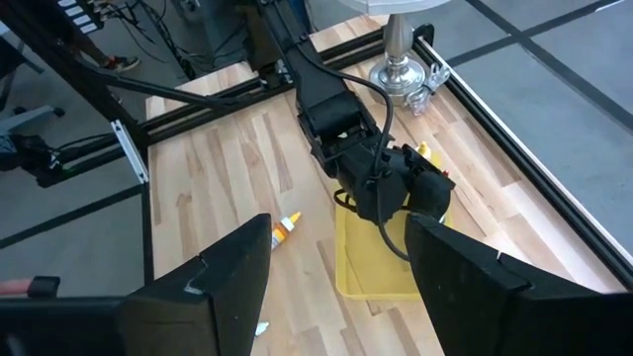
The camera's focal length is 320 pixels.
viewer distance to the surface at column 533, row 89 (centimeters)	171.5
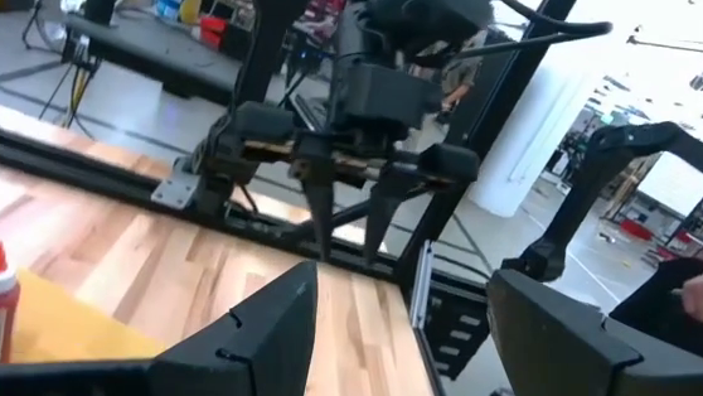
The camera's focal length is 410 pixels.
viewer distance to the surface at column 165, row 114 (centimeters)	324.0
